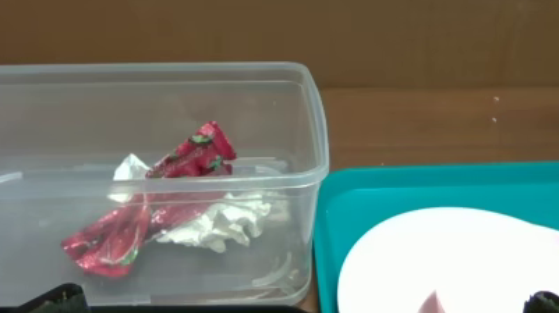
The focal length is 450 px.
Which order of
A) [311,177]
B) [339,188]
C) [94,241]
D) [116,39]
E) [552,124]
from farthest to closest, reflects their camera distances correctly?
[116,39] > [552,124] > [339,188] > [94,241] > [311,177]

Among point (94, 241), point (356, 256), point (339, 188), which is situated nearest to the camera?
point (94, 241)

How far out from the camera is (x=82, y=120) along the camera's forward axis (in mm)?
416

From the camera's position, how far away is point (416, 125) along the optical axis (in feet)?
1.713

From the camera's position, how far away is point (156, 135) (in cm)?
42.7

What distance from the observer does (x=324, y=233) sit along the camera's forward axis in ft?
1.180

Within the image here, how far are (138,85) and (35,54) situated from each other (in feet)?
1.007

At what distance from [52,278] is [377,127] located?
360mm

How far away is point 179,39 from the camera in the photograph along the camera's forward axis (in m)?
0.596

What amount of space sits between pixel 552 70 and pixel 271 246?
53.6 cm

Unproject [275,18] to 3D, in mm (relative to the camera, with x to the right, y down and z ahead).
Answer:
(-4, -176, 575)

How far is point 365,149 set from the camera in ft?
1.575

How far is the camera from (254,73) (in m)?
0.395

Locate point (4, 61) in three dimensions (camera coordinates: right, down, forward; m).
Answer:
(-0.369, -0.128, 0.628)

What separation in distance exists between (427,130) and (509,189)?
0.435 feet

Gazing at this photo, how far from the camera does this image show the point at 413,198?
1.305 ft

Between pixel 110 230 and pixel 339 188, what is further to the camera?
pixel 339 188

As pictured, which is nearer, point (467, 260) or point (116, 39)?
point (467, 260)

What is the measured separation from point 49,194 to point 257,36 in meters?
0.396

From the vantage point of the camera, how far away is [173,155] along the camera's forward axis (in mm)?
324

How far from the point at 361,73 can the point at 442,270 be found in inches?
14.02

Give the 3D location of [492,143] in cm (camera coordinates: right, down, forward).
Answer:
(23.5, -1.4, 48.4)

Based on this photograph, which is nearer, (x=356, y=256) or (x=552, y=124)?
(x=356, y=256)
